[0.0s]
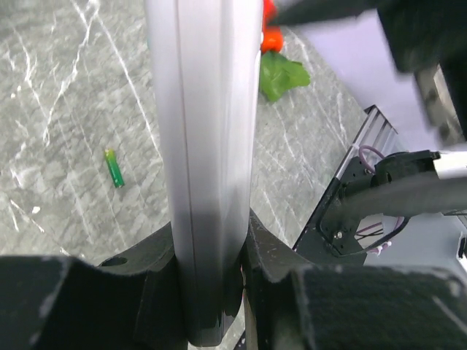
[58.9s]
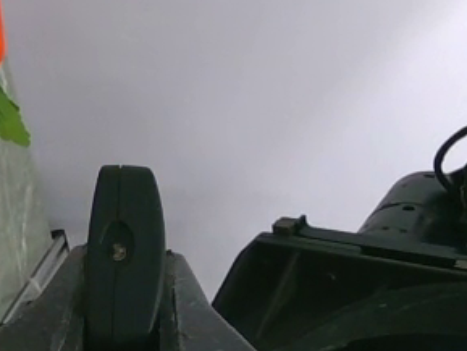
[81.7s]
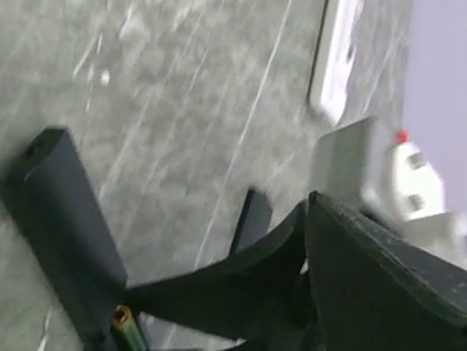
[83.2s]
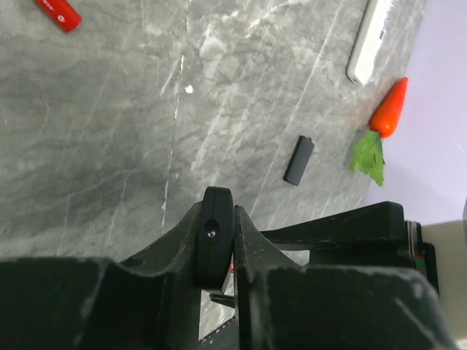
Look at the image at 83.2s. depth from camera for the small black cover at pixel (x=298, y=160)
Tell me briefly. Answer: I'd say 33.9 centimeters.
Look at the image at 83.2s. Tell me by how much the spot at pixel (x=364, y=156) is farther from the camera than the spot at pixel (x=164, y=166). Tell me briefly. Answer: My estimate is 28.0 centimeters.
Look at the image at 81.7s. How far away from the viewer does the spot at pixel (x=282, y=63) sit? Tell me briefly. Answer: I'd estimate 47.9 centimeters.
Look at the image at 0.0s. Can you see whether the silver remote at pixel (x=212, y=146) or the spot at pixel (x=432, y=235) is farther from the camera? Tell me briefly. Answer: The spot at pixel (x=432, y=235), it's more distant.
